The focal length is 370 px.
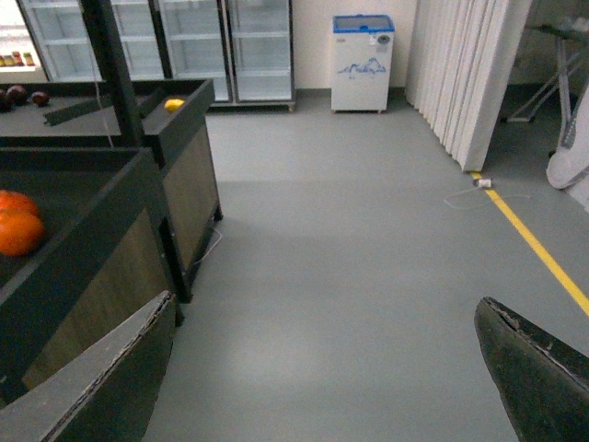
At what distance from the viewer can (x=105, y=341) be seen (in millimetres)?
77

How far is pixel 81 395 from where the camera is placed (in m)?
0.06

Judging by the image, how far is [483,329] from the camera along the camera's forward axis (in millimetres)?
95

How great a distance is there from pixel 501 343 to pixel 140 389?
85 mm

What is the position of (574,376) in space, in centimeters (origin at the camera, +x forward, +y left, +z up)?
(6.9, -5.3, -2.8)

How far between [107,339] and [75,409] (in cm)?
1.8

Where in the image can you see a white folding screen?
(460, 75)

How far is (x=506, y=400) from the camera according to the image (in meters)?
0.09

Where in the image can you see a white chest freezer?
(361, 60)

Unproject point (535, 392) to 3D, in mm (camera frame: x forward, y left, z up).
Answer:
(78, -51, -36)

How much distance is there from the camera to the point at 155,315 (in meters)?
0.09

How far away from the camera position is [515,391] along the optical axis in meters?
0.08

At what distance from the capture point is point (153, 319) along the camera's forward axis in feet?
0.28

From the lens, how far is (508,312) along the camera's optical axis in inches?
3.47
